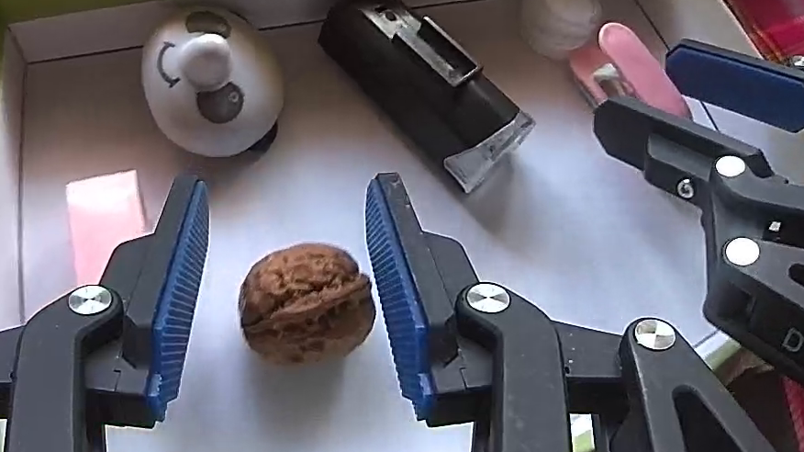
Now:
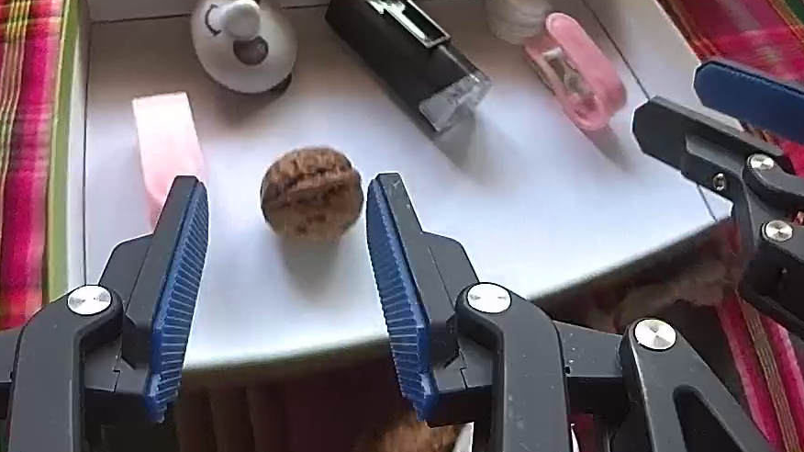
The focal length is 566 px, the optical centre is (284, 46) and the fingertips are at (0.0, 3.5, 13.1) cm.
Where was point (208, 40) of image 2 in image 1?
[164, 92]
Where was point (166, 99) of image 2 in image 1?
[108, 182]
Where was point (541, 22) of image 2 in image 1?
[590, 33]
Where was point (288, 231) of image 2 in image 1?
[278, 360]
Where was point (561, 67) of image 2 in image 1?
[614, 89]
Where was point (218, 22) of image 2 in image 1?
[175, 67]
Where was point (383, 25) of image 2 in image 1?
[393, 53]
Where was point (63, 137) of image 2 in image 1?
out of view
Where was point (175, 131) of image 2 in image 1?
[121, 222]
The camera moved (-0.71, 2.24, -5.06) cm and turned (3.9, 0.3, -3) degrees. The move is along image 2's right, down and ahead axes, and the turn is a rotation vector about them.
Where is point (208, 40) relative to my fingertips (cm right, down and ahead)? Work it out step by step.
Match in image 1: (164, 92)
Lens distortion: small
Without the rotation = (164, 92) rotated by (-3.9, -0.3, 3) degrees = (157, 125)
Disparity in y = 125 - 40 = 85 px
Pixels from centre = 125 - 46 = 79 px
Depth = (focal length * move down - pixels from centre * move ahead) / disparity = (566 * 2.24 - 79 * (-5.06)) / 85 = (1267.84 - (-399.74)) / 85 = 1667.58 / 85 = 19.6 cm
Right of the camera = (x - centre x) * depth / focal length = (208 - 284) * 19.6 / 566 = -2.6 cm
Down from the camera = (y - centre y) * depth / focal length = (40 - 46) * 19.6 / 566 = -0.2 cm
From the fingertips = (right, down, depth) - fingertips = (-2.6, -0.2, 19.6) - (0.0, 3.5, 13.1) = (-2.6, -3.7, 6.5) cm
If I closed now, would that point be between the fingertips? no
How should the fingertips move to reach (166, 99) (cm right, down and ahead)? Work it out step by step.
Match in image 1: (108, 182)
Lens distortion: small
Without the rotation = (108, 182) rotated by (-3.9, -0.3, 3) degrees = (93, 214)
Disparity in y = 214 - 99 = 115 px
Pixels from centre = 214 - 46 = 168 px
Depth = (focal length * move down - pixels from centre * move ahead) / disparity = (566 * 2.24 - 168 * (-5.06)) / 115 = (1267.84 - (-850.08)) / 115 = 2117.92 / 115 = 18.4 cm
Right of the camera = (x - centre x) * depth / focal length = (166 - 284) * 18.4 / 566 = -3.8 cm
Down from the camera = (y - centre y) * depth / focal length = (99 - 46) * 18.4 / 566 = 1.7 cm
From the fingertips = (right, down, depth) - fingertips = (-3.8, 1.7, 18.4) - (0.0, 3.5, 13.1) = (-3.8, -1.8, 5.3) cm
If I closed now, would that point be between the fingertips? no
